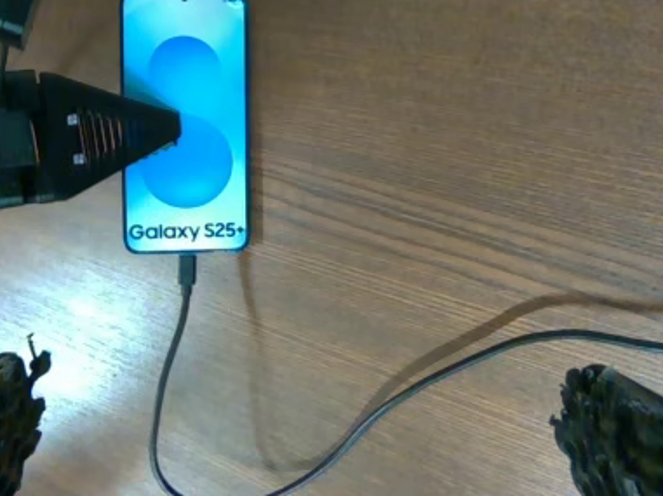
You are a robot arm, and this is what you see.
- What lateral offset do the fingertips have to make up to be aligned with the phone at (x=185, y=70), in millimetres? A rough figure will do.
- About 75mm left, I think.
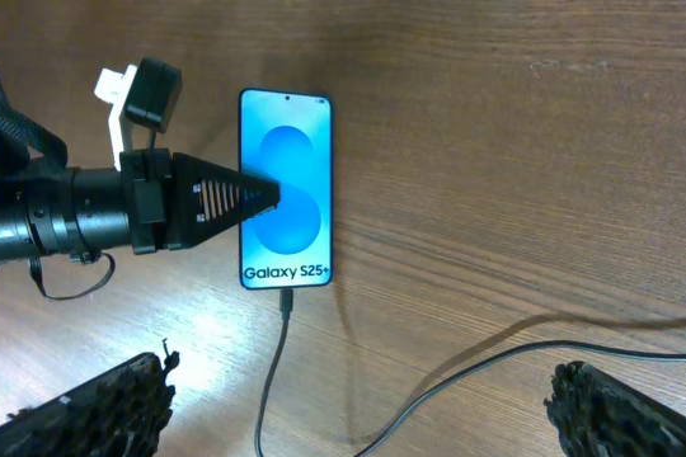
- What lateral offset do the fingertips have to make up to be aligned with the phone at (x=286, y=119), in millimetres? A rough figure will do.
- About 65mm left, I think.
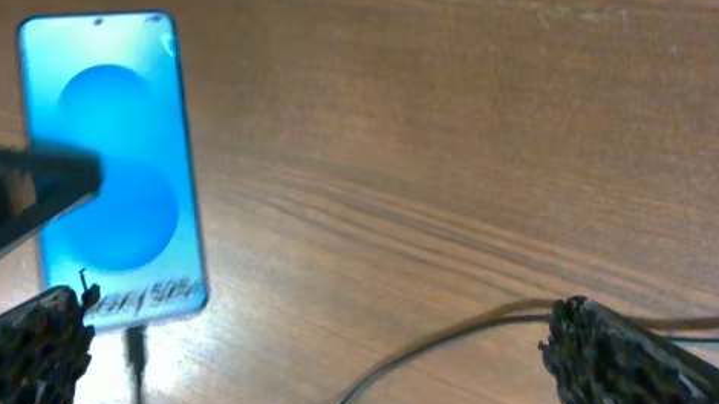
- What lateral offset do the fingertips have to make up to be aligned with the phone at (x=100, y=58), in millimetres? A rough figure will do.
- About 113mm left, I think.
